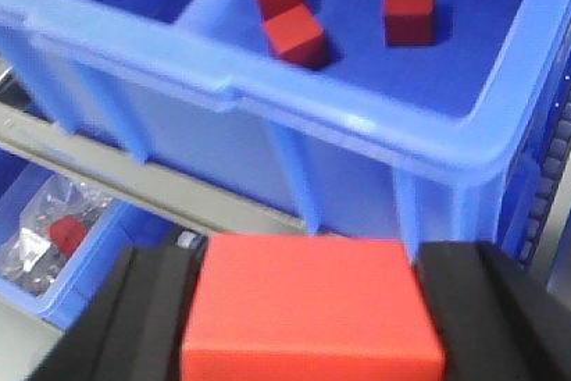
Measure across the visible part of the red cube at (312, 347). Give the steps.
Physical size ≈ 3.3 cm
Endpoints: (182, 347), (441, 347)
Apparent size = 441 − 182 = 259 px
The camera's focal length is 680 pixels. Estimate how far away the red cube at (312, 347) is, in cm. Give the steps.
Depth = focal length × physical size ÷ apparent size = 680 × 3.3 ÷ 259 = 8.7 cm
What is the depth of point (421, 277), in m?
0.103
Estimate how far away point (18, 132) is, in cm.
58.1
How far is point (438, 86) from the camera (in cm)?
50.8
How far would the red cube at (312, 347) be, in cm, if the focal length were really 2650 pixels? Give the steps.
Depth = focal length × physical size ÷ apparent size = 2650 × 3.3 ÷ 259 = 33.8 cm
